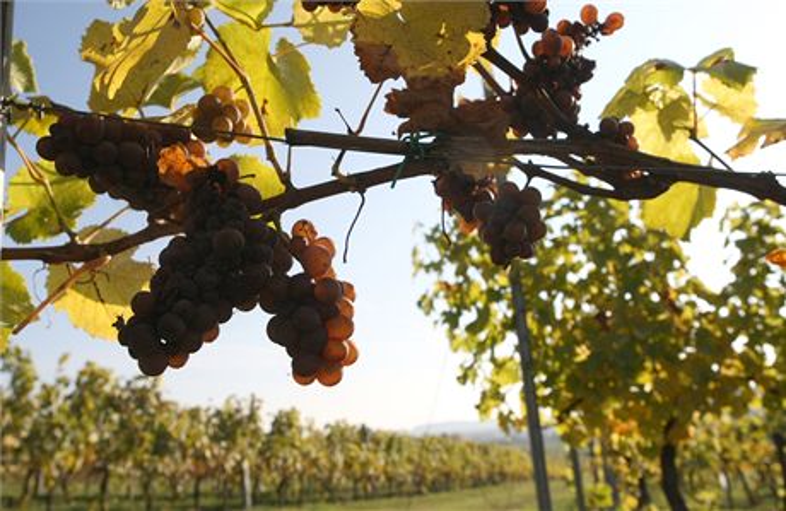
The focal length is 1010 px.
distant one of the green grape leaf at pixel (265,76), the bunch of grapes at pixel (204,272): green grape leaf
the bunch of grapes at pixel (204,272) estimated length (m): 0.110
